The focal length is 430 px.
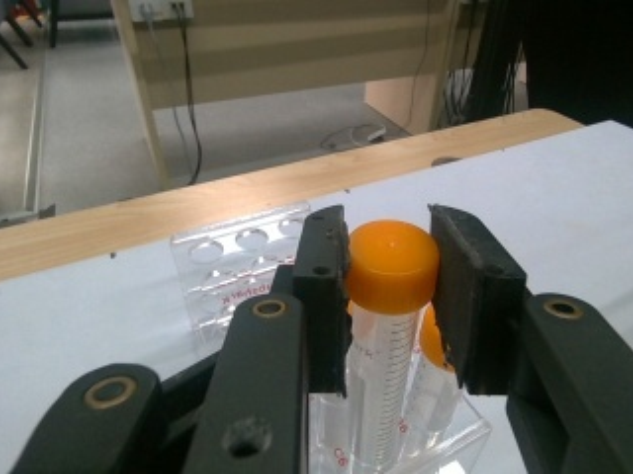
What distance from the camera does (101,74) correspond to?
8.894 feet

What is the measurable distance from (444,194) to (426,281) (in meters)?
0.32

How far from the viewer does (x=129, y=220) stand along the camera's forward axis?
0.39 m

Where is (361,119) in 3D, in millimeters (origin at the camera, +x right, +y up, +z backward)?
(223, 584, -2123)

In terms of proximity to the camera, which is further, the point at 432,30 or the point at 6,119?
the point at 6,119

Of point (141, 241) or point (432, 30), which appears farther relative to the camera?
point (432, 30)

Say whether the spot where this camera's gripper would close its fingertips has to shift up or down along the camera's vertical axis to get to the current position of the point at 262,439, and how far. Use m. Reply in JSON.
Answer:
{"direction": "down", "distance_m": 0.020}

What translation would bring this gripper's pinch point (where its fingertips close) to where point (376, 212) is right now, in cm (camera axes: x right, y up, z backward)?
(3.5, 2.3, -25.8)

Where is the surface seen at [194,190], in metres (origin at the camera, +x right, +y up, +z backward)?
(-0.119, 0.046, -0.433)

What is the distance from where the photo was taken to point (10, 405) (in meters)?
0.23

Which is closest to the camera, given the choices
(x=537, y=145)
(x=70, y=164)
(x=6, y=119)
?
(x=537, y=145)

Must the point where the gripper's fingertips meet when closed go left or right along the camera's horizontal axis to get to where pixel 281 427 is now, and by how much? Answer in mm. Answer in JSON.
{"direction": "left", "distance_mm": 21}

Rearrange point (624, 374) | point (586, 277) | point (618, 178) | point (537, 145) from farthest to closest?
point (537, 145)
point (618, 178)
point (586, 277)
point (624, 374)

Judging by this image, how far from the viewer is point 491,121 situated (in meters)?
0.57

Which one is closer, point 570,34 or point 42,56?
point 570,34

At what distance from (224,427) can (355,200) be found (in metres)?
0.34

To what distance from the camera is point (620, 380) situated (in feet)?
0.17

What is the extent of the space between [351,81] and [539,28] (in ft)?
2.12

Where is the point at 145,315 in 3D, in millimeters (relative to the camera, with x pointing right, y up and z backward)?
(-109, -50, -281)

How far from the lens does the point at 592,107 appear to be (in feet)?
3.80

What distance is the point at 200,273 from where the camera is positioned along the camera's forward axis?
0.694 feet

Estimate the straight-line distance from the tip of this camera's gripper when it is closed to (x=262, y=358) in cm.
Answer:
5.9

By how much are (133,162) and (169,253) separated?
5.472 ft

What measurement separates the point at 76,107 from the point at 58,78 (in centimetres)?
53.5

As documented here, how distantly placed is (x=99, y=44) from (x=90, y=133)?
1.60 m

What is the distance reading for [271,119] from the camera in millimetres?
2143

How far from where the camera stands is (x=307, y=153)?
6.038 ft
